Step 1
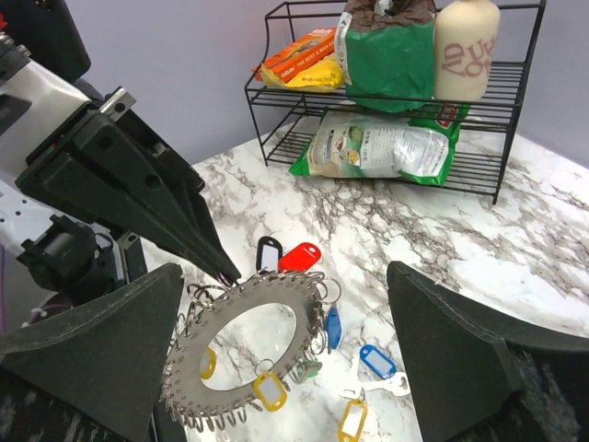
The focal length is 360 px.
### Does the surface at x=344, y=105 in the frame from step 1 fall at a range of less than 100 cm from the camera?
yes

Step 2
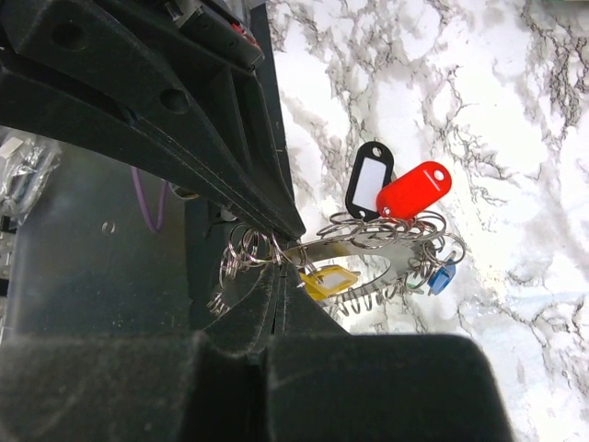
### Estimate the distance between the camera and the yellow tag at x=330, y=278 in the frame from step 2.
19 cm.

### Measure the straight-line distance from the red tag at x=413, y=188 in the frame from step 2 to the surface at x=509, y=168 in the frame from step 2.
Roughly 23 cm in a straight line.

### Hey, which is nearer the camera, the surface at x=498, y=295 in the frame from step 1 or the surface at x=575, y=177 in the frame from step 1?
The surface at x=498, y=295 in the frame from step 1 is closest.

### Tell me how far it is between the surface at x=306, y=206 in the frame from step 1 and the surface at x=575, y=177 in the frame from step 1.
I get 44 cm.

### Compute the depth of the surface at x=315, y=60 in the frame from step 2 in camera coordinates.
The surface at x=315, y=60 in the frame from step 2 sits about 49 cm away.

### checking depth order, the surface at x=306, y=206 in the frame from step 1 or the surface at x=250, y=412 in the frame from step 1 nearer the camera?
The surface at x=250, y=412 in the frame from step 1, I think.

